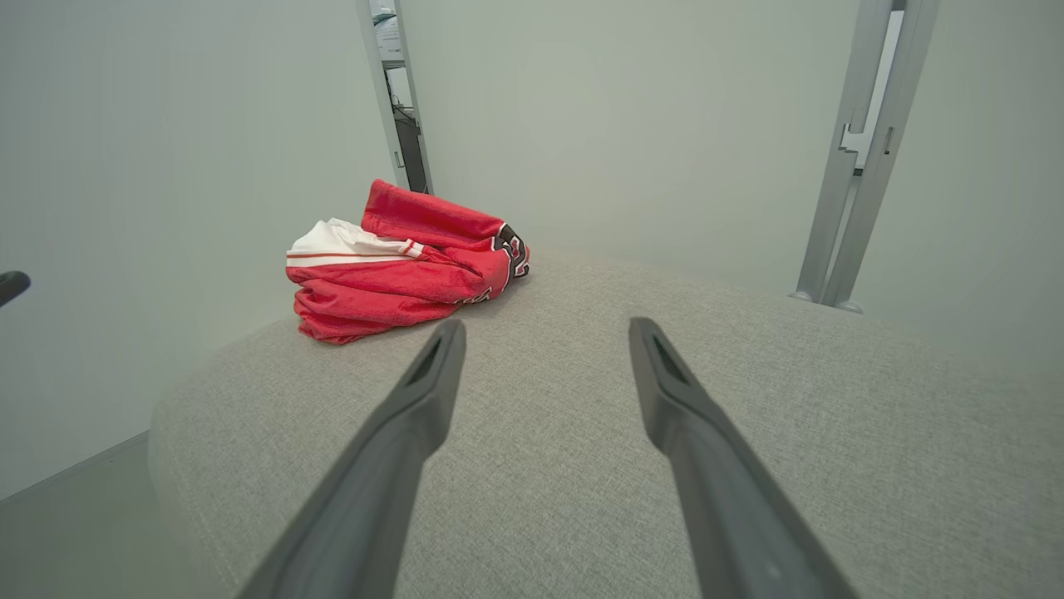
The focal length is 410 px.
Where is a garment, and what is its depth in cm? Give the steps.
Position in the image: (386, 273)
Edges: (291, 279), (506, 224)
Size in the image = sqrt((506 - 291)^2 + (279 - 224)^2) = 222 px
Actual size ≈ 23.7 cm
Depth = focal length * actual size / size in the image = 410 * 23.7 / 222 = 43.8 cm
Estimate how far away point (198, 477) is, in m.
0.309
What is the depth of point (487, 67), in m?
0.930
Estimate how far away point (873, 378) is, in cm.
29.4
